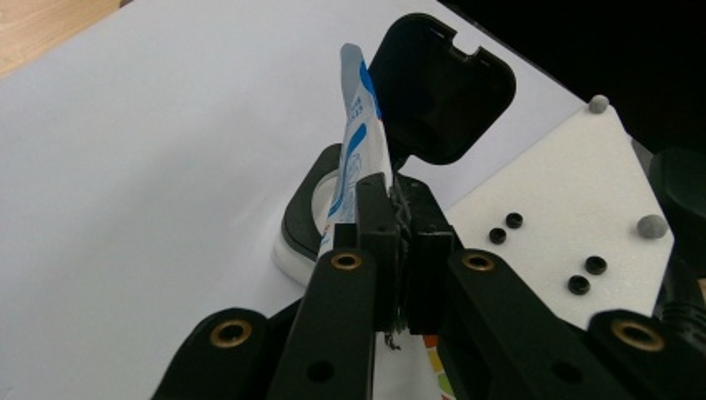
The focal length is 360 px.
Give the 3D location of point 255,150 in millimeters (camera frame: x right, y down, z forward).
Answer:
(-80, -41, 296)

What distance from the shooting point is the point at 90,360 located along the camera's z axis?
0.212 m

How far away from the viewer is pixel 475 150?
14.36 inches

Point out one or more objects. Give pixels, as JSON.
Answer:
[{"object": "blue-white pouch", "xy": [358, 140]}]

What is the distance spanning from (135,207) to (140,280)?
0.172 ft

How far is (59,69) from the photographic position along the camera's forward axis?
10.88 inches

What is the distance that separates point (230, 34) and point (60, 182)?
0.189m

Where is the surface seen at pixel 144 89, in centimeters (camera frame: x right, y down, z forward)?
(-16.9, -9.0, 29.0)

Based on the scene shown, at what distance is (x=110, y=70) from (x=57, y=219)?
0.418 feet

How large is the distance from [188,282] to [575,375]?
24.2 centimetres

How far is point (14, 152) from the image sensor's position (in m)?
0.245

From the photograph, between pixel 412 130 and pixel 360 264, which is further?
pixel 412 130

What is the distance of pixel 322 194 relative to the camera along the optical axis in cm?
20.8

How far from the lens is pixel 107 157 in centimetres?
26.1

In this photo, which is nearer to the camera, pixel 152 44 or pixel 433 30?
pixel 433 30

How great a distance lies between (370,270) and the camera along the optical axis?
0.072m

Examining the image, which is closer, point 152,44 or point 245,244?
point 245,244

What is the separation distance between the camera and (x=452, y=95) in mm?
191
